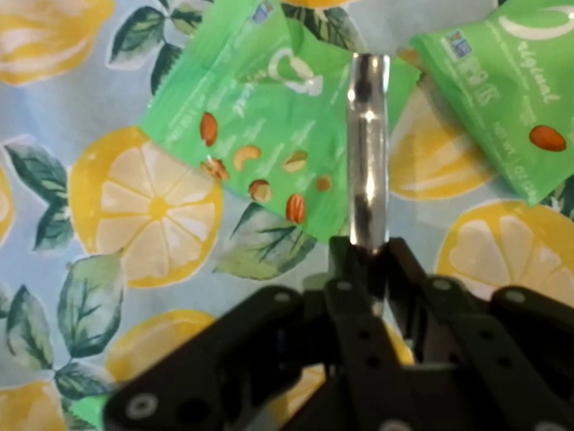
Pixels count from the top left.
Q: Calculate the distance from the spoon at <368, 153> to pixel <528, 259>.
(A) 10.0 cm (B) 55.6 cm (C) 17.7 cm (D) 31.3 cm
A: A
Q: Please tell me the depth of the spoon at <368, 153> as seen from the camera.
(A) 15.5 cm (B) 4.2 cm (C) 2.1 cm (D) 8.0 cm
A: A
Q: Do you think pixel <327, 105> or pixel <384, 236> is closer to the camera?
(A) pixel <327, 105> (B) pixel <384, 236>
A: B
